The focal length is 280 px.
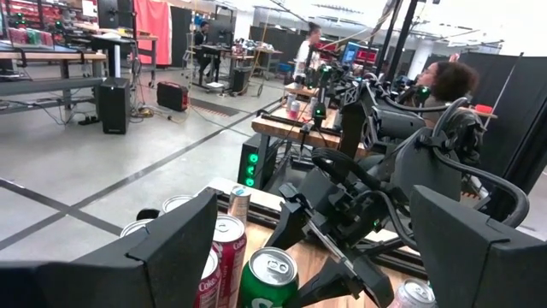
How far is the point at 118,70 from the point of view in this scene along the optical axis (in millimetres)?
3683

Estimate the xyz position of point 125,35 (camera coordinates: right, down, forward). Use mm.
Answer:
(-2086, -1678, 3817)

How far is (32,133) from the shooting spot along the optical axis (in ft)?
9.511

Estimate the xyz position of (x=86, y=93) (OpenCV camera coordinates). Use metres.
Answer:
(-2.517, -0.835, 3.663)

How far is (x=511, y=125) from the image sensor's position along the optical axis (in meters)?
3.188

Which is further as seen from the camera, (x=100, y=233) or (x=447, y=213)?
(x=100, y=233)

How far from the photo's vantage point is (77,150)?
2.763 meters

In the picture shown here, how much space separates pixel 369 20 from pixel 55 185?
4.901 m

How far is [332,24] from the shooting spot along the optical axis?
493.5 centimetres

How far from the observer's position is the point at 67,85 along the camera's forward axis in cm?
305.5

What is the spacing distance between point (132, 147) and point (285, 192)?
310.1 centimetres

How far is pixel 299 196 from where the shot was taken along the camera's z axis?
36.3 cm

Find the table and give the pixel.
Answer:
[473, 112]

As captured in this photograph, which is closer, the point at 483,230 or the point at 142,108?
the point at 483,230

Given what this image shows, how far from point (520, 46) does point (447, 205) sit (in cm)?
492.6

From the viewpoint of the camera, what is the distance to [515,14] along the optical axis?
3.629 m

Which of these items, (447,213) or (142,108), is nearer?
(447,213)

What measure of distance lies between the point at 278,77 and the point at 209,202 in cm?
600.9
